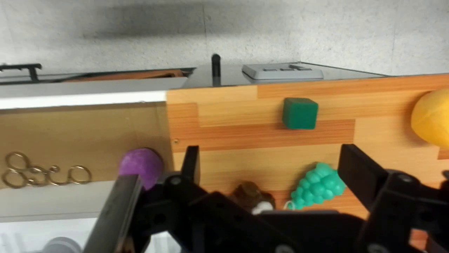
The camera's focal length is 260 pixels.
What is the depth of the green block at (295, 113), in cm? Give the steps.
True size ≈ 3.9 cm
Endpoints: (282, 113), (317, 113)
Size in the image = 317 − 282 = 35 px
Depth = focal length × true size / size in the image = 260 × 3.9 / 35 = 29.0 cm
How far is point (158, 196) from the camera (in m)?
0.11
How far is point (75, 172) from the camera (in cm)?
42.9
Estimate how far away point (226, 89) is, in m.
0.30
